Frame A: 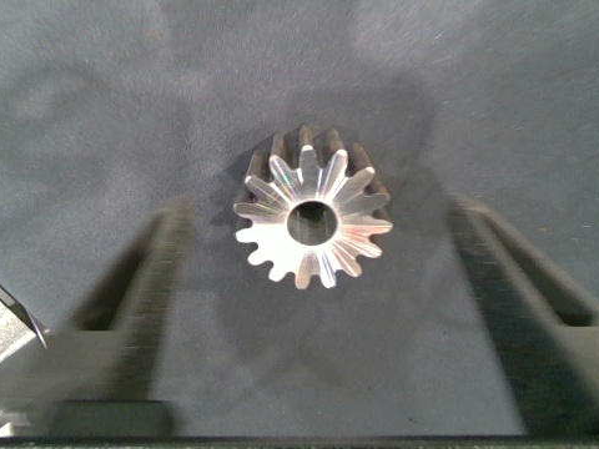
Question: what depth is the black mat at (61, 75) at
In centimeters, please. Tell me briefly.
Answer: Around 13.2 centimetres.

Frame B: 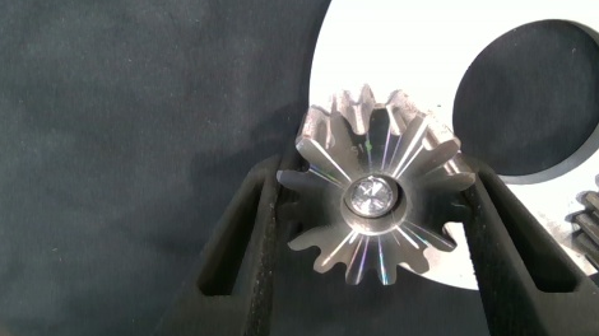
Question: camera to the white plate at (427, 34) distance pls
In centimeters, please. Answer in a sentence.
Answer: It's about 11.4 centimetres away.

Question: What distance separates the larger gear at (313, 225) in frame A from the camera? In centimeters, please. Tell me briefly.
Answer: Around 13.1 centimetres.

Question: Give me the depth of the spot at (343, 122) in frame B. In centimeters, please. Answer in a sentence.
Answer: The spot at (343, 122) in frame B sits about 10.7 centimetres away.

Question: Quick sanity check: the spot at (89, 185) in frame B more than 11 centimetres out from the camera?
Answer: yes

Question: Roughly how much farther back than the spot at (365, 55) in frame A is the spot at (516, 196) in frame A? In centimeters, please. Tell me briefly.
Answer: 2.3 centimetres.

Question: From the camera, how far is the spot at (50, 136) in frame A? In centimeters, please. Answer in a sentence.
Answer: It's 14.0 centimetres away.

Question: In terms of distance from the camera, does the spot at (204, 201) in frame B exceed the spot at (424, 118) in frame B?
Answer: yes

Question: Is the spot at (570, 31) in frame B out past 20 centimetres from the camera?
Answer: no

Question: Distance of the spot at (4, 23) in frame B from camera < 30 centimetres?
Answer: yes

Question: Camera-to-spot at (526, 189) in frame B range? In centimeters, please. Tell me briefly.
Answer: Close to 12.9 centimetres.

